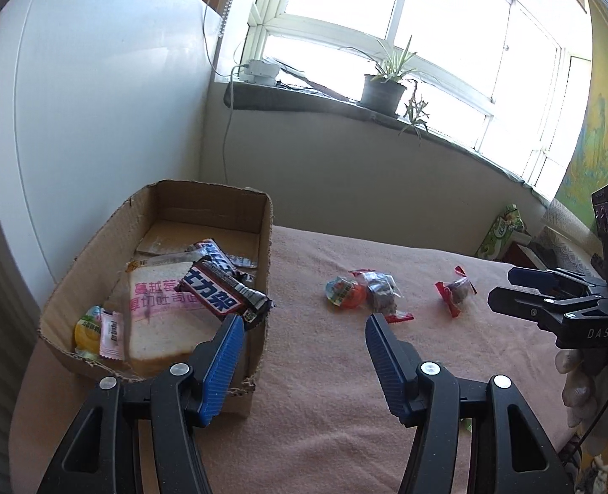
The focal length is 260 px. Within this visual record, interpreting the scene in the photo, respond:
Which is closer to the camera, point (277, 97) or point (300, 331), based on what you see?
point (300, 331)

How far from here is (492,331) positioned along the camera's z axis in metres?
0.284

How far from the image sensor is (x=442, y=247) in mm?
957

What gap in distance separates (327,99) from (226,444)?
0.751 metres

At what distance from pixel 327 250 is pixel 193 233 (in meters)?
0.183

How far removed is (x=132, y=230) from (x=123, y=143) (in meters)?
0.139

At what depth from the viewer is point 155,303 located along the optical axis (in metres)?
0.175

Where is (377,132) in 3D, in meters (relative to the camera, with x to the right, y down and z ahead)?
(0.216, -0.338, 0.690)

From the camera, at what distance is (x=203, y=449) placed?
12.6cm

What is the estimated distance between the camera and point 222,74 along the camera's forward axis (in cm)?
59.0

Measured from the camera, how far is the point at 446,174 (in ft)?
2.548

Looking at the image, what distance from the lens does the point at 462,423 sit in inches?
6.66

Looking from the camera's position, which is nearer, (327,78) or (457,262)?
(457,262)

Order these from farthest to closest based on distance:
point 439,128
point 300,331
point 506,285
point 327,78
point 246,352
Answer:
1. point 439,128
2. point 327,78
3. point 506,285
4. point 300,331
5. point 246,352

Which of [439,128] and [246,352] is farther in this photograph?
[439,128]

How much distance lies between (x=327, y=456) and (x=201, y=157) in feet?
2.507

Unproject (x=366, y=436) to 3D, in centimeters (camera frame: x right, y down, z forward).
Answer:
(4.9, 14.7, 15.7)

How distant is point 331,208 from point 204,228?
1.772 ft

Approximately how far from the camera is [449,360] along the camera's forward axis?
238 mm

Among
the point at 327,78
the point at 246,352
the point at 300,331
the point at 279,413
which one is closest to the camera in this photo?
the point at 279,413

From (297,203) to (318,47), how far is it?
100.3 centimetres

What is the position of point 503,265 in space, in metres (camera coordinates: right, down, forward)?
(0.463, 0.041, 0.466)

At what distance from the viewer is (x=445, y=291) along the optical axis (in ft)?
1.017
